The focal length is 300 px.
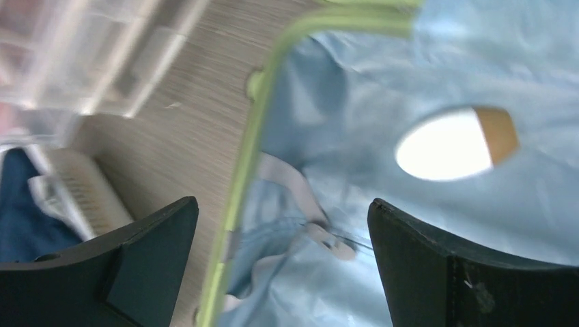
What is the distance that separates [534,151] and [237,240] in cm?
28.0

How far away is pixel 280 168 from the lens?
288 mm

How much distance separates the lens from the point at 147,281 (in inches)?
3.80

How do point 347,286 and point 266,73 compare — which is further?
point 347,286

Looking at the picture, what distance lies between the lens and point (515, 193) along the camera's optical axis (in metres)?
0.268

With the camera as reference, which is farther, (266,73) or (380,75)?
(380,75)

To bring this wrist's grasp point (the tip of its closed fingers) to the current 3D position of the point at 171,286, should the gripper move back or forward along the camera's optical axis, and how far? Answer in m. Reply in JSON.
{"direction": "back", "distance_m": 0.033}

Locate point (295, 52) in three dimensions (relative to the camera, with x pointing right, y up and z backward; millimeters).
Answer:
(8, 96, -246)

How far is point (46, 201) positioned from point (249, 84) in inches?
11.41

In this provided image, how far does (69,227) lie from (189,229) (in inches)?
12.48

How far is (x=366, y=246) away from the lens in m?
0.327

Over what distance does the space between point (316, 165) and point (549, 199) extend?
0.213 metres

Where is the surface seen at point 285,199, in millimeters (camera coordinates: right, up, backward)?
(-1, -36, -331)

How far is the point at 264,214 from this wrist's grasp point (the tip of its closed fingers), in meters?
0.161

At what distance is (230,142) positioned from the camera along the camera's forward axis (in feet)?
1.287

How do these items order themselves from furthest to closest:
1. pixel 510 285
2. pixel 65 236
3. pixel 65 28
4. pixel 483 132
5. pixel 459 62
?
pixel 65 236
pixel 65 28
pixel 483 132
pixel 459 62
pixel 510 285

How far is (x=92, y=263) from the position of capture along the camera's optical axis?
7.0 cm

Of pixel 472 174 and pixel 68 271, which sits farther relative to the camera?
pixel 472 174

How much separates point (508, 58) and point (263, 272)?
28.2cm

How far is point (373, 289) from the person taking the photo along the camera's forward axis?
32.4 cm

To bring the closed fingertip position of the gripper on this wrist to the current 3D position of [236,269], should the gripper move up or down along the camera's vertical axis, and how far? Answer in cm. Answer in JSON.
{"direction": "down", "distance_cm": 8.3}

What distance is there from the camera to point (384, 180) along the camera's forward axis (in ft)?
1.004

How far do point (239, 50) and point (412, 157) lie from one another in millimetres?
245

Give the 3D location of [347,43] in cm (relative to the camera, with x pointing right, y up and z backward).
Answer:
(5.0, 10.0, -23.7)

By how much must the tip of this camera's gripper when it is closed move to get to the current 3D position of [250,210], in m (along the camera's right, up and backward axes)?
(-0.030, -0.022, -0.128)

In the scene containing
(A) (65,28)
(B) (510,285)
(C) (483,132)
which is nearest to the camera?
(B) (510,285)

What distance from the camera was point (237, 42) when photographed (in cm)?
37.7
